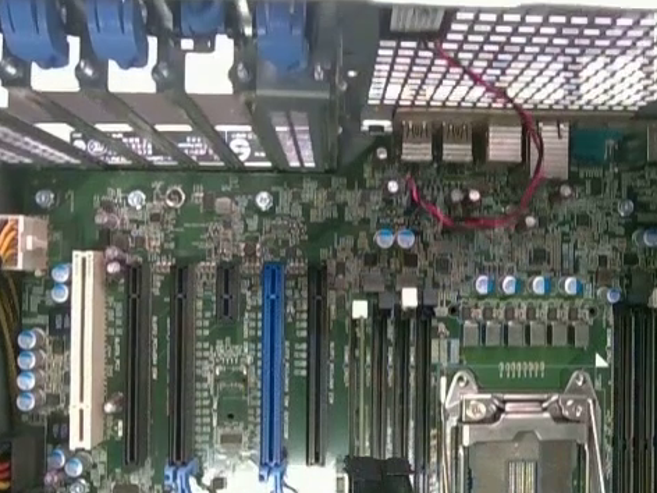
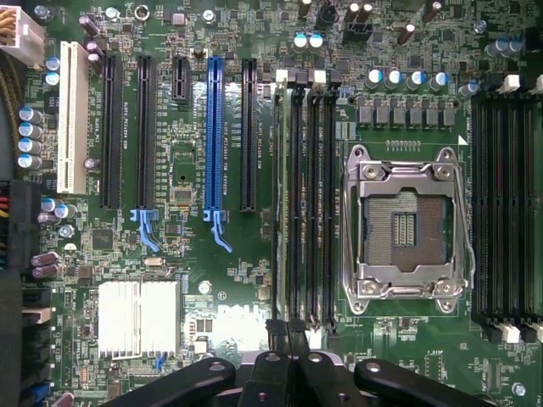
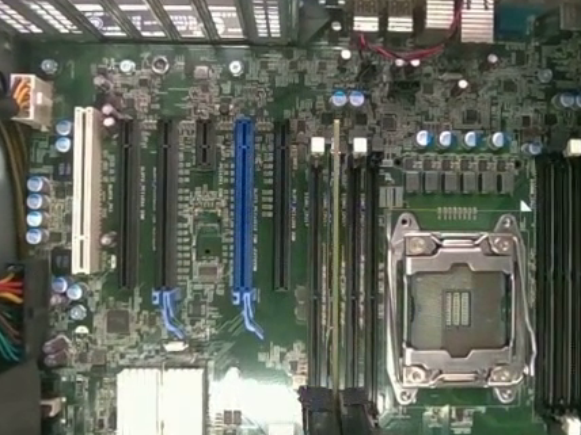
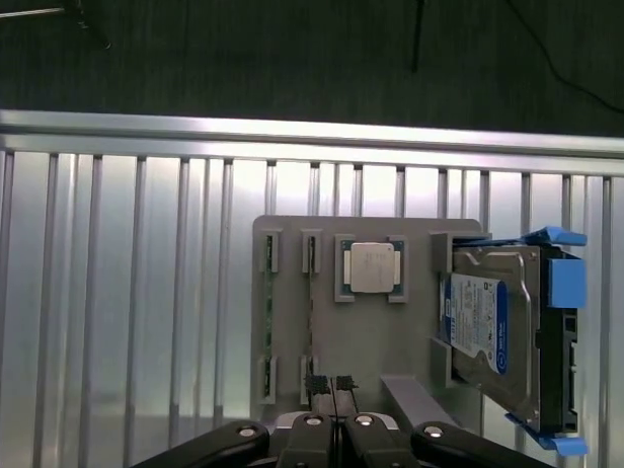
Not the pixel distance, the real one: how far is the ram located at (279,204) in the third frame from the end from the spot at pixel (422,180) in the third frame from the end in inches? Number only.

3.5

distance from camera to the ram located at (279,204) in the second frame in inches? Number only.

8.0

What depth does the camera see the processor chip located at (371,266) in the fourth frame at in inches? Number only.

13.6

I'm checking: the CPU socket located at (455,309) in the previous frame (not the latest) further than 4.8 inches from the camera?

yep

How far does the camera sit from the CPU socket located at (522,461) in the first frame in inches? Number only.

9.7

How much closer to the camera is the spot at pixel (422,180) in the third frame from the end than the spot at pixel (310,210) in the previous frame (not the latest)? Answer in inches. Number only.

3.4

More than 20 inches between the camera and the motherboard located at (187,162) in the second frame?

nope

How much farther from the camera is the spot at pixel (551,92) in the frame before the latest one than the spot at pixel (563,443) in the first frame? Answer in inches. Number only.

1.7

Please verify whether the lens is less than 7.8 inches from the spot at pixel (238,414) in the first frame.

nope

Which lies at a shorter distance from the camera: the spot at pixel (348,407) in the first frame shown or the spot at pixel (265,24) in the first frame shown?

spot at pixel (265,24) in the first frame shown

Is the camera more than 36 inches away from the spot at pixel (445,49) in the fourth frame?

yep

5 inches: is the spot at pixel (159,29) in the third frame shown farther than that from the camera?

yep

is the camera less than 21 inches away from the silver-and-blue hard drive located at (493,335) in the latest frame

yep

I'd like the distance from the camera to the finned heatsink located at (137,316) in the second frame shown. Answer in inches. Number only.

7.5

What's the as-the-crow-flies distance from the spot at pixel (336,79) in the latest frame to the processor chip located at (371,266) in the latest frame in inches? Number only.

40.6

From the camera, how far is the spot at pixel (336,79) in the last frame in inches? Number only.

48.9

